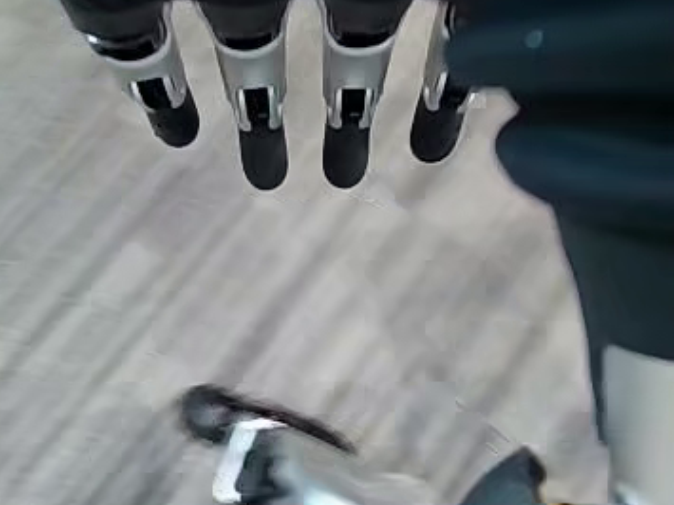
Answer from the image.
- between point (580, 262) and point (145, 38) which is further from camera
- Point (145, 38).
- Depth of point (181, 234) minus depth of point (608, 348)?
- 50cm.
- is point (270, 65) behind point (507, 483) depth-wise
Return a boolean.
- False
- Checking: how far is point (642, 325) from my camera right now?
- 6cm.
